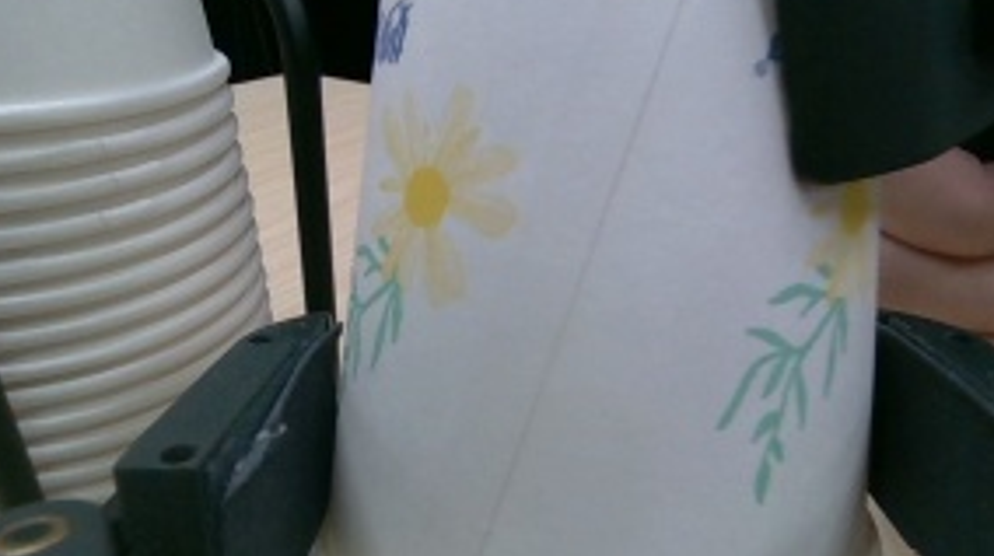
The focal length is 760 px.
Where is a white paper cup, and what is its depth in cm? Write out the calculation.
Position in the image: (600, 550)
Opposite edges: (351, 300), (873, 300)
Size in pixels = 873 - 351 = 522 px
Actual size ≈ 5.0 cm
Depth = focal length × actual size / size in pixels = 760 × 5.0 / 522 = 7.3 cm
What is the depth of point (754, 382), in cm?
6.5
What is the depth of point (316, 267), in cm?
15.6
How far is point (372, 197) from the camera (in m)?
0.07
